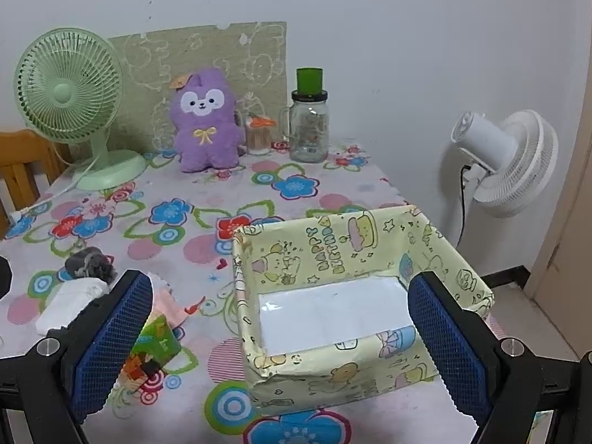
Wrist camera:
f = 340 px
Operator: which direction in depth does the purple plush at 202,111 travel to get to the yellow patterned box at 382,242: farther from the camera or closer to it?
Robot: closer
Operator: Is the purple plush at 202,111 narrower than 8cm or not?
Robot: no
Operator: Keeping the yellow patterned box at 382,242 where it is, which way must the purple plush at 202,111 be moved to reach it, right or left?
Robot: right
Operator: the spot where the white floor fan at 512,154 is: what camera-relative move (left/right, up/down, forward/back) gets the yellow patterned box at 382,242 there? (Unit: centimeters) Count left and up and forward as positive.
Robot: -44.3, 12.8, 32.6
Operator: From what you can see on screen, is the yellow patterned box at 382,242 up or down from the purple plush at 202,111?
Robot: down
